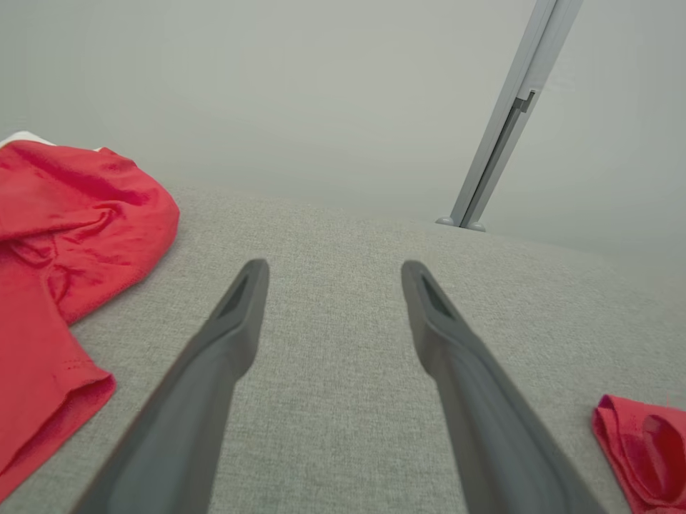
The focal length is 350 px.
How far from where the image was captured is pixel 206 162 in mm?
674

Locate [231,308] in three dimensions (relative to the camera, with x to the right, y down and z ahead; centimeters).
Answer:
(-2.7, 1.2, 8.5)

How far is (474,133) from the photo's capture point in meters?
0.619

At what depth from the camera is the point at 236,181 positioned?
0.692 m

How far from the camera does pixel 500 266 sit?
34.8 cm

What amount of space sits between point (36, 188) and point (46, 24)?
519 mm

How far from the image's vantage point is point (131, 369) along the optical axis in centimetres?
19.3

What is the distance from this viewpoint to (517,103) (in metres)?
0.604

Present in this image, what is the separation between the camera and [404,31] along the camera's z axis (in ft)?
1.754

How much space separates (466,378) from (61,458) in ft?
0.613

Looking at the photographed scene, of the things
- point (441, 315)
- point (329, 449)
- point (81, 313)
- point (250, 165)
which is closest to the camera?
point (441, 315)

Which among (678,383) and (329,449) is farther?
(678,383)

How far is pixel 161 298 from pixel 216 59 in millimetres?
495

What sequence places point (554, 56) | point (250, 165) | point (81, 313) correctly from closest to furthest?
1. point (81, 313)
2. point (554, 56)
3. point (250, 165)

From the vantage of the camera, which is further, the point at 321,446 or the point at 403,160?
the point at 403,160

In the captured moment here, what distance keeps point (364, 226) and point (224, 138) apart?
1.348ft

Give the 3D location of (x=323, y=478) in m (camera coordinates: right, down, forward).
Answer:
(-0.009, 0.104, 0.166)

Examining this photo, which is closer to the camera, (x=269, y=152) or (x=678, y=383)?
(x=678, y=383)

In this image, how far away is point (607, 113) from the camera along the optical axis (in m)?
0.589

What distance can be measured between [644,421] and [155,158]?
0.772 meters

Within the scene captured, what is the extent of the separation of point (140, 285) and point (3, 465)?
4.80 inches

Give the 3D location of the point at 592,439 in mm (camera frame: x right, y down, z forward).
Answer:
(146, 108, 203)

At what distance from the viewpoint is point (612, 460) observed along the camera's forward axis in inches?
7.54
